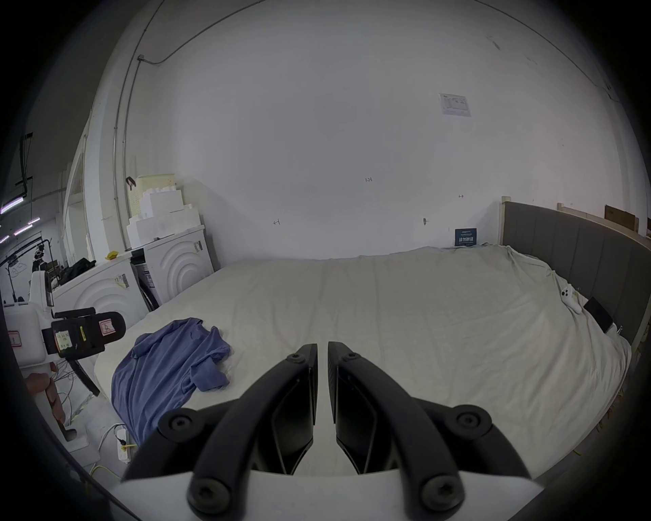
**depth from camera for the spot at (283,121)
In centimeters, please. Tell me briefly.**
Along the camera's viewing axis, the spot at (283,121) is 104 cm out.

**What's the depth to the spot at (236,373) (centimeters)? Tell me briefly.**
The camera is separated from the spot at (236,373) by 41 cm.

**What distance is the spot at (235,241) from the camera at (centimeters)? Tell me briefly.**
The z-distance from the camera to the spot at (235,241) is 141 cm.

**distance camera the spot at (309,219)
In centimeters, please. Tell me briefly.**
Looking through the camera, the spot at (309,219) is about 125 cm away.

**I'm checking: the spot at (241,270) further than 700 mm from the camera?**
yep

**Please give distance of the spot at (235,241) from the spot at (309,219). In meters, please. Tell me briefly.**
As the crow flies, the spot at (235,241) to the spot at (309,219) is 0.63 m.

